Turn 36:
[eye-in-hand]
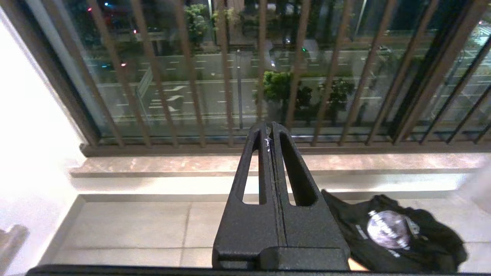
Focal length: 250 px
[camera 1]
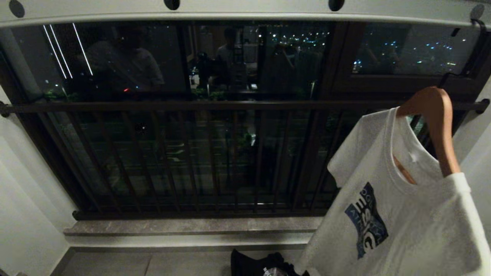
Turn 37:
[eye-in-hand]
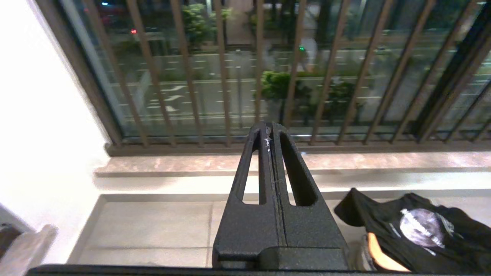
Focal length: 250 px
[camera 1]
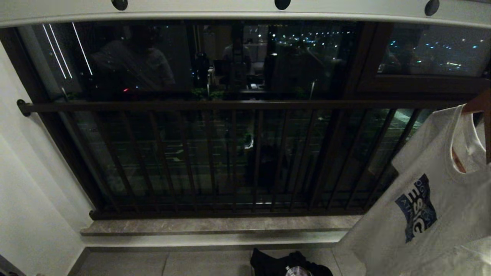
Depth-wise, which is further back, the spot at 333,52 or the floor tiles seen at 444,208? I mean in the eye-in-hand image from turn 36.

The floor tiles seen at 444,208.

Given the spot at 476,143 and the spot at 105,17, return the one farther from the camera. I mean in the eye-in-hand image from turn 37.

The spot at 476,143.

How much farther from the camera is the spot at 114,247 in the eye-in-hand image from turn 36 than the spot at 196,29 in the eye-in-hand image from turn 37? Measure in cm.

35.8 cm.

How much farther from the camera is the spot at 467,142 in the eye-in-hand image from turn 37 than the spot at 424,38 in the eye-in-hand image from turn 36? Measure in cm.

30.2 cm.

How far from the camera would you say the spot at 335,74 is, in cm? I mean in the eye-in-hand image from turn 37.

91.5 cm.

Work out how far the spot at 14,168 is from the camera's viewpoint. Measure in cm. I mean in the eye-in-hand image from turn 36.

91.9 cm.

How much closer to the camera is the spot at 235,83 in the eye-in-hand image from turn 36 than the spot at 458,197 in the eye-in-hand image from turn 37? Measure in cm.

35.8 cm.

